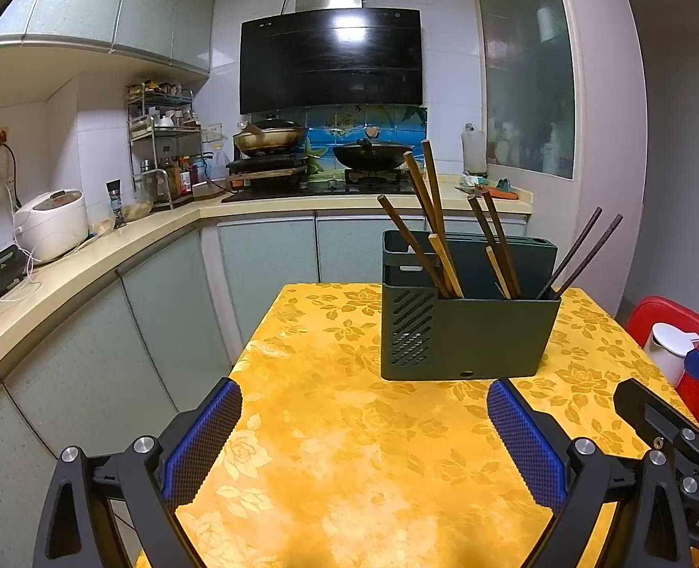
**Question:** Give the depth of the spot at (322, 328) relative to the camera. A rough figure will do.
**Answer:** 47 cm

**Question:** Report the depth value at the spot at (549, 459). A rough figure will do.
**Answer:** 6 cm

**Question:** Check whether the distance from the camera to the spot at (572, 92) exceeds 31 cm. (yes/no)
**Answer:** Yes

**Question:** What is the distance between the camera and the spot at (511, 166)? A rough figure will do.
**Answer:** 108 cm

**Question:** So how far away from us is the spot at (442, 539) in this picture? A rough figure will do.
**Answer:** 17 cm

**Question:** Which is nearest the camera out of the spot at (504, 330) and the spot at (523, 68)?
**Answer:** The spot at (504, 330)

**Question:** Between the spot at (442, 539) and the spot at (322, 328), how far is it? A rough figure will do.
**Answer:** 34 cm

